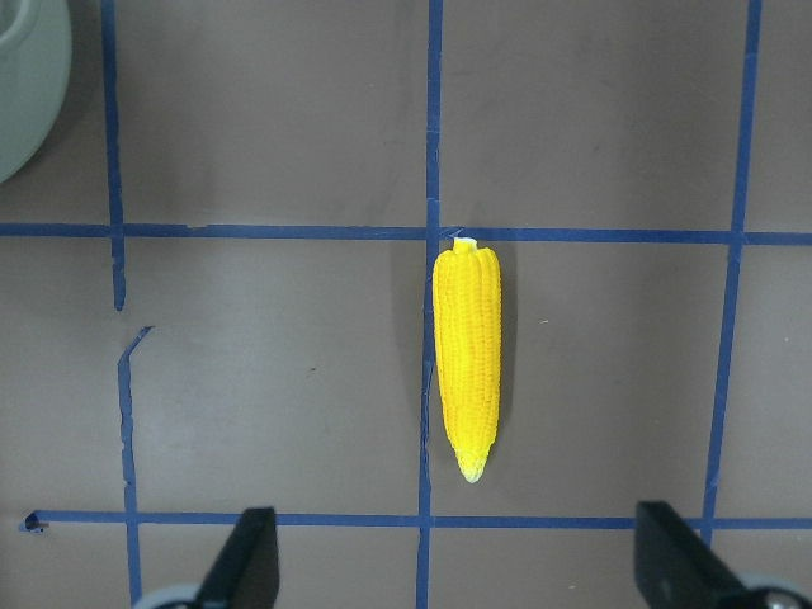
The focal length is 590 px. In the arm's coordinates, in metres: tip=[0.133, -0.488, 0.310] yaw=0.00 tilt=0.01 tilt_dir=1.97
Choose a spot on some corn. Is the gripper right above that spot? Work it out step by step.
Corn: at (468, 362)
Going straight down, the gripper lands at: (427, 345)
Error right in the image: about 0.029 m
Error up in the image: about -0.005 m
Image right, in the arm's axes = (cos(yaw), sin(yaw)) = (cos(0.00), sin(0.00)) = (1.000, 0.000)
Image up, in the arm's axes = (-sin(yaw), cos(yaw)) = (0.000, 1.000)
Move = error right * image right + error up * image up = 0.029 * (1.000, 0.000) + (-0.005) * (0.000, 1.000) = (0.029, -0.005) m
Goal = tip + move = (0.133, -0.488) + (0.029, -0.005) = (0.162, -0.493) m
Length of the move = sqrt(0.029^2 + (-0.005)^2) = 0.029 m
Lined up (within 0.02 m)? 0.029 >= 0.02, so no
